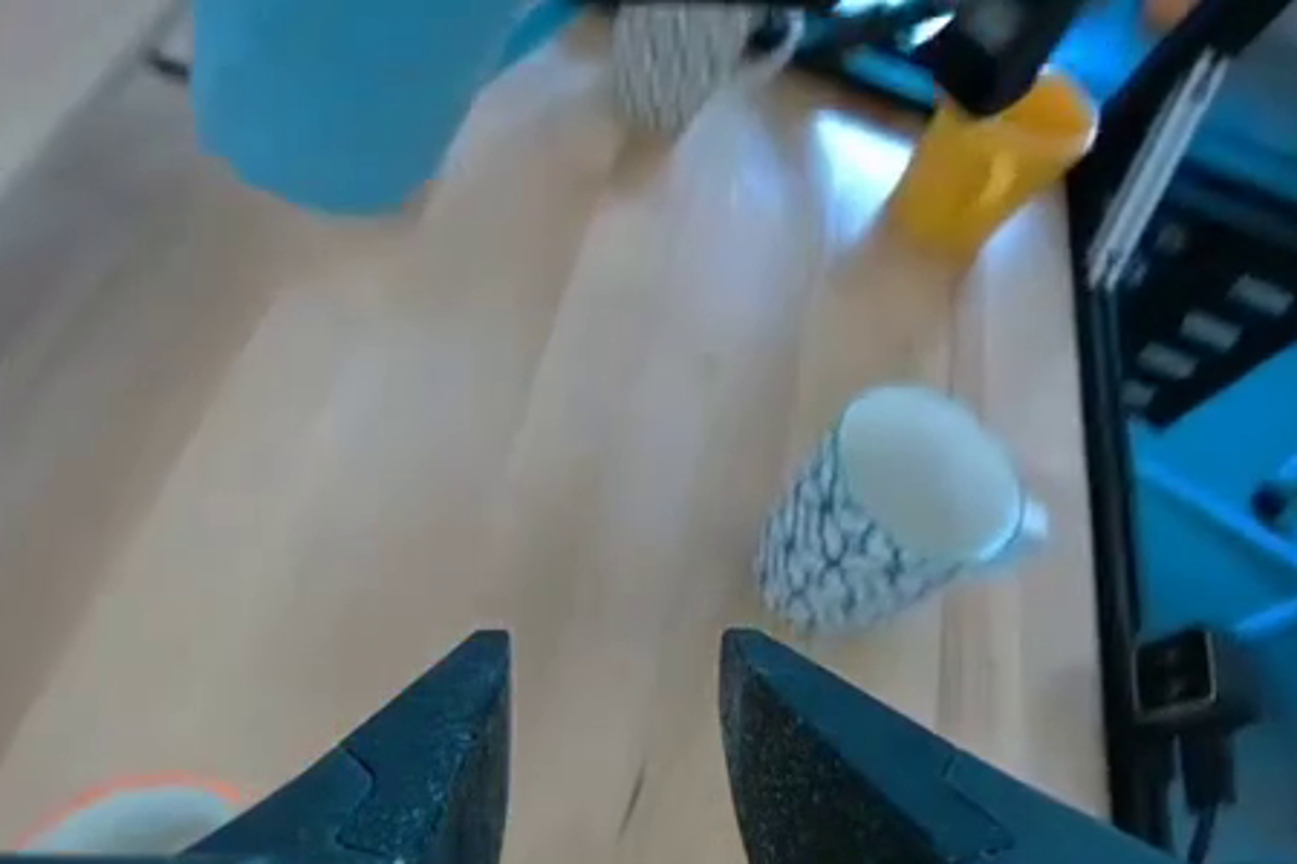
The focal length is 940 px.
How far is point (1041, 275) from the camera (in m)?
0.644
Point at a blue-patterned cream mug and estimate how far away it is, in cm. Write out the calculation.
Position in the image: (905, 510)
Edges: (758, 560), (1004, 445)
Span in pixels = √((1004 - 758)² + (560 - 445)²) = 272 px
True span ≈ 11.7 cm
Distance = focal length · true span / span in pixels = 940 · 11.7 / 272 = 40.4 cm
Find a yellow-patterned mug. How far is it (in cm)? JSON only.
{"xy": [989, 160], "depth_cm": 56.0}
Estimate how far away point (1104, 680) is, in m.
0.486
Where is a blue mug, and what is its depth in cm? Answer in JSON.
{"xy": [348, 56], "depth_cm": 21.4}
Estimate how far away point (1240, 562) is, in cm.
162.2
